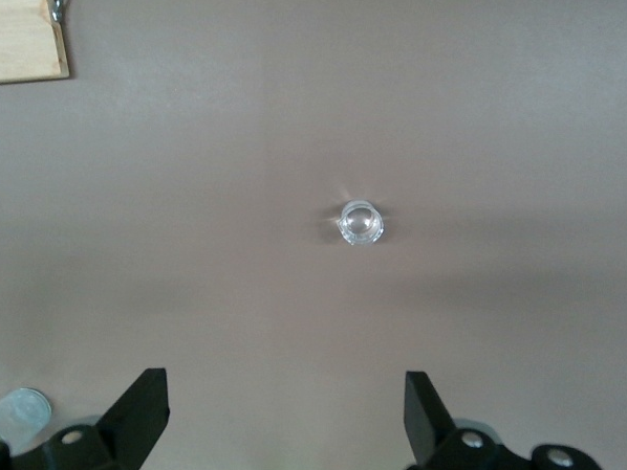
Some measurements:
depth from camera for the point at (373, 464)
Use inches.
24.2 in
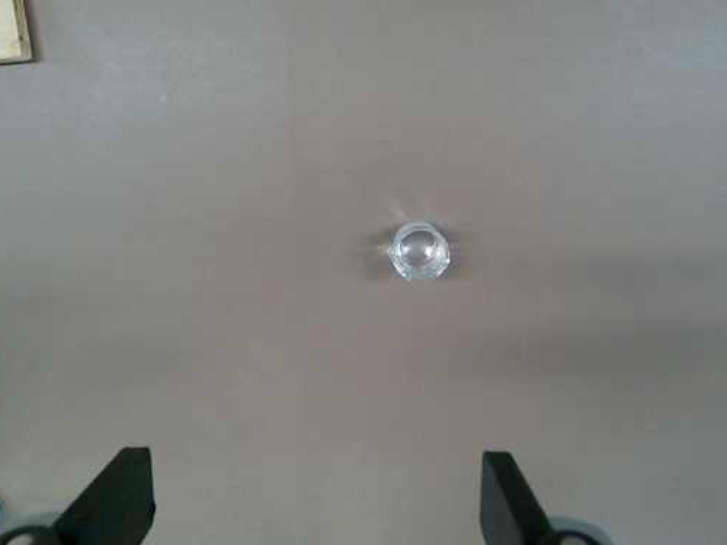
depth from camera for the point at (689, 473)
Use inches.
23.1 in
